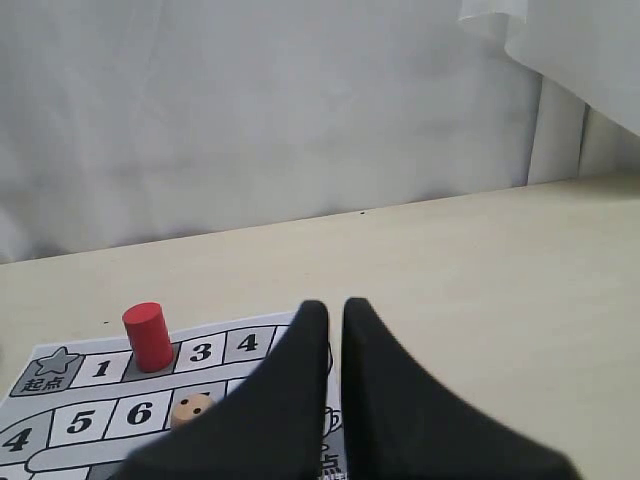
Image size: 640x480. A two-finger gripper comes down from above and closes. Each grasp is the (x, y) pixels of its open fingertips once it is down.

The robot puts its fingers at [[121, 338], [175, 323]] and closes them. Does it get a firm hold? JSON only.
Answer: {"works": true}

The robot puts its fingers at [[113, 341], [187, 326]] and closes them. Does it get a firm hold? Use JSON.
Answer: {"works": true}

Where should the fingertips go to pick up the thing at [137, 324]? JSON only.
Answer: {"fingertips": [[118, 351], [179, 330]]}

